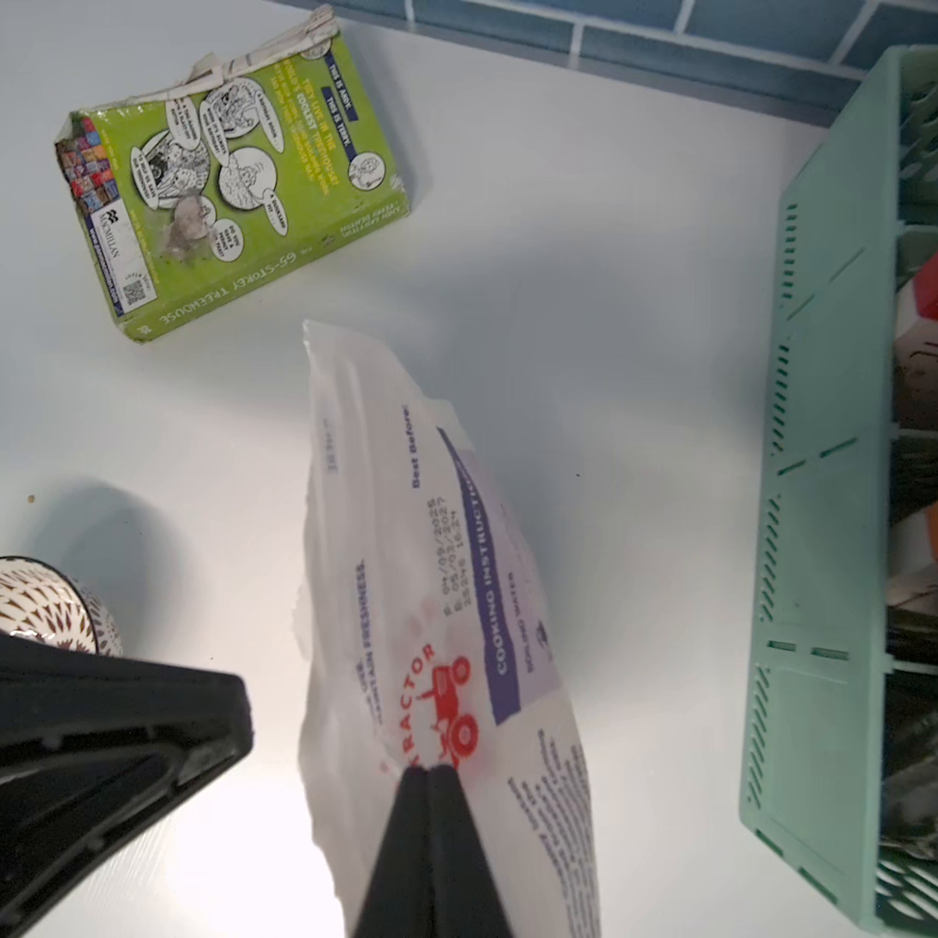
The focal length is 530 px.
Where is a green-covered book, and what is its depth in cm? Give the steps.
Position in the image: (230, 173)
Opposite edges: (88, 236), (374, 114)
Span in pixels = sqrt((374 - 88)**2 + (236 - 114)**2) = 311 px
Actual span ~ 18.5 cm
Depth = focal length * actual span / span in pixels = 530 * 18.5 / 311 = 31.5 cm
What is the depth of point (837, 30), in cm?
28.8
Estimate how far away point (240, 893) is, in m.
0.278
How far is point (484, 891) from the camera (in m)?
0.066
